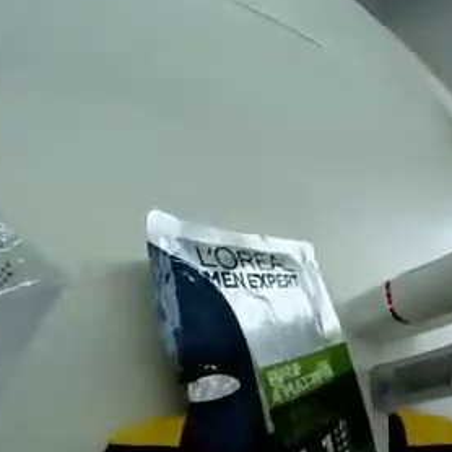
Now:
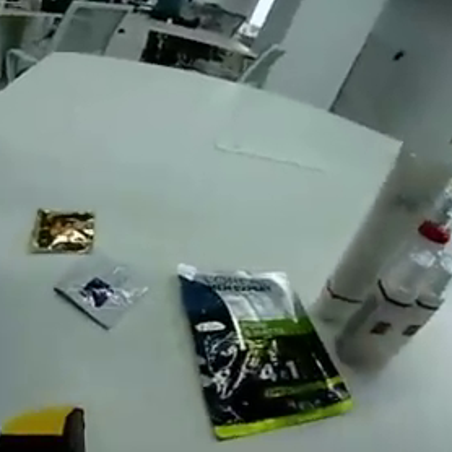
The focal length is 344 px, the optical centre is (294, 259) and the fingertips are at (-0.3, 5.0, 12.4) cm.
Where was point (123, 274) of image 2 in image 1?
[0, 259]
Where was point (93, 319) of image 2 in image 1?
out of view
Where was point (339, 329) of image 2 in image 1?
[381, 359]
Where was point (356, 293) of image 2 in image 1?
[422, 317]
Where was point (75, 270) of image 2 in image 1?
out of view
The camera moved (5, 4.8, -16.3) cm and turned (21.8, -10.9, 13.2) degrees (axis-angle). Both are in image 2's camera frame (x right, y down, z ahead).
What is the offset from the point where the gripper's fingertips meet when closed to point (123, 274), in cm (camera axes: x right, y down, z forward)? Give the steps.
In image 1: (0, 259)
Lens distortion: noticeable, but triangulation still works here
With the camera's turn undone = (0, 259) rotated by (-21.8, 10.9, -13.2) degrees = (97, 447)
Parallax in y = 447 - 274 = 173 px
Pixels from centre = 447 - 259 = 188 px
Depth = (focal length * move down - pixels from centre * move ahead) / parallax = (344 * 4.8 - 188 * (-16.3)) / 173 = (1651.2 - (-3064.4)) / 173 = 4715.6 / 173 = 27.3 cm
Right of the camera ≈ -14.9 cm
Down from the camera ≈ 1.3 cm
From the fingertips = (right, down, depth) - fingertips = (-14.9, 1.3, 27.3) - (-0.3, 5.0, 12.4) = (-14.6, -3.7, 14.9) cm
Would the fingertips close on that exact spot? no
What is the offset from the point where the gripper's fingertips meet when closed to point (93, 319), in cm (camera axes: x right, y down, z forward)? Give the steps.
In image 1: out of view, so can't triangulate
Depth by eye ≈ 22.8 cm
Right of the camera ≈ -15.3 cm
Down from the camera ≈ 4.6 cm
From the fingertips = (right, down, depth) - fingertips = (-15.3, 4.6, 22.8) - (-0.3, 5.0, 12.4) = (-15.0, -0.4, 10.4) cm
Would the fingertips close on that exact spot? no
